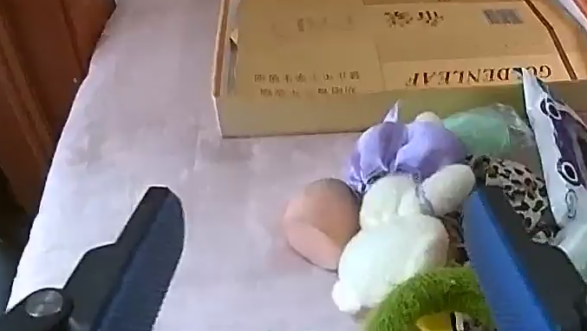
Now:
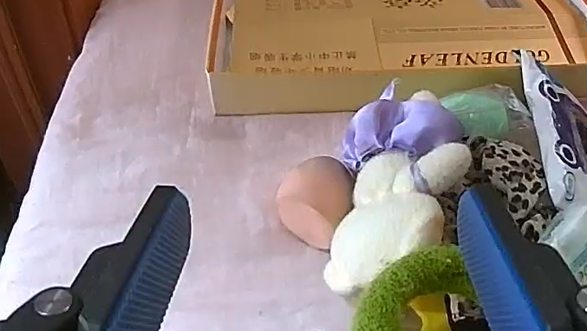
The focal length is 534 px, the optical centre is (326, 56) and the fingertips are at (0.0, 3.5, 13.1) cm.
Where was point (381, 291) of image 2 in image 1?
[388, 312]
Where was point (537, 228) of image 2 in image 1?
[540, 244]
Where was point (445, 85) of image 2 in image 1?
[447, 105]
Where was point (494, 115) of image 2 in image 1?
[496, 134]
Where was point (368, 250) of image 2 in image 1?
[375, 271]
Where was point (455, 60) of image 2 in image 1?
[457, 78]
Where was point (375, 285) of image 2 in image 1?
[382, 306]
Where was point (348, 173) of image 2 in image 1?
[354, 195]
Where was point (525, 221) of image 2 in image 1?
[529, 237]
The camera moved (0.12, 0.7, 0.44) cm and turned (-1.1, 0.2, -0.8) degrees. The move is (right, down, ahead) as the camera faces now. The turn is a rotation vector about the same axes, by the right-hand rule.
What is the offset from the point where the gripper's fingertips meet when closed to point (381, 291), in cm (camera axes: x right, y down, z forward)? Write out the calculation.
Same point in image 1: (388, 312)
Lens distortion: too large to triangulate
Depth by eye ≈ 17.0 cm
Right of the camera ≈ 1.9 cm
Down from the camera ≈ 8.1 cm
Offset = (right, down, depth) - fingertips = (1.9, 8.1, 17.0) - (0.0, 3.5, 13.1) = (1.9, 4.6, 3.9) cm
If I closed now, would that point be between the fingertips? no
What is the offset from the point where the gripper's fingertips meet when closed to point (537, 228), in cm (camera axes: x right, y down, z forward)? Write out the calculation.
Same point in image 1: (540, 244)
Lens distortion: too large to triangulate
Depth by eye ≈ 21.9 cm
Right of the camera ≈ 9.5 cm
Down from the camera ≈ 7.7 cm
Offset = (right, down, depth) - fingertips = (9.5, 7.7, 21.9) - (0.0, 3.5, 13.1) = (9.5, 4.2, 8.8) cm
If I closed now, would that point be between the fingertips? no
